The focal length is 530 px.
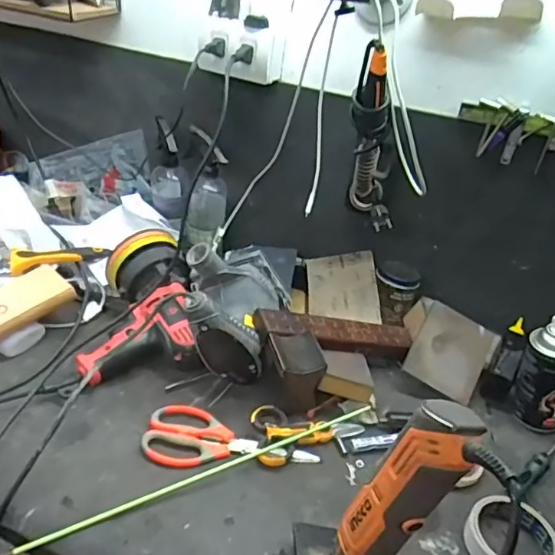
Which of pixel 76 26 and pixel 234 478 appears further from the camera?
pixel 76 26

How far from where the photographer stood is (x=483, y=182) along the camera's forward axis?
790mm

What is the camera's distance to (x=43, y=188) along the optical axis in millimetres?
1054

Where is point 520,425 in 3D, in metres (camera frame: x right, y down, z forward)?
(0.322, 0.195, 0.702)

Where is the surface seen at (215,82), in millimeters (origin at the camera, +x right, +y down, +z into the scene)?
(-98, -305, 831)

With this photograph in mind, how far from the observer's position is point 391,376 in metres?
0.765

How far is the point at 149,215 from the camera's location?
2.930ft

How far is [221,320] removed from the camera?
651mm

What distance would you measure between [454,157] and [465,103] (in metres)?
0.077

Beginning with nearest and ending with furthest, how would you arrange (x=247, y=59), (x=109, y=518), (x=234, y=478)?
(x=109, y=518), (x=234, y=478), (x=247, y=59)

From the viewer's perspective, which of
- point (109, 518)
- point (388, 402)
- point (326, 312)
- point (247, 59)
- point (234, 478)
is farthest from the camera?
point (326, 312)

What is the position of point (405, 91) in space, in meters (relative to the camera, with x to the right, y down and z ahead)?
(0.189, -0.275, 0.786)

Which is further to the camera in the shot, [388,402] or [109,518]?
[388,402]

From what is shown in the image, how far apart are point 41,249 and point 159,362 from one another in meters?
0.314

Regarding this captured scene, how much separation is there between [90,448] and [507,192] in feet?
2.174

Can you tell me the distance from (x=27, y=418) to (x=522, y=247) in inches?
30.64

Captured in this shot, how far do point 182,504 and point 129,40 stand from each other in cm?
73.0

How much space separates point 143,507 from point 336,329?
0.334m

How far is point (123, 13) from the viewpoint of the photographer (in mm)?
883

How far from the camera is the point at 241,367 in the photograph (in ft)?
2.269

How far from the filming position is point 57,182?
3.426 ft

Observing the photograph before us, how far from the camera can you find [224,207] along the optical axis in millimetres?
928

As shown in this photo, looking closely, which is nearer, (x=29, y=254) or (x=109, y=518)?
(x=109, y=518)
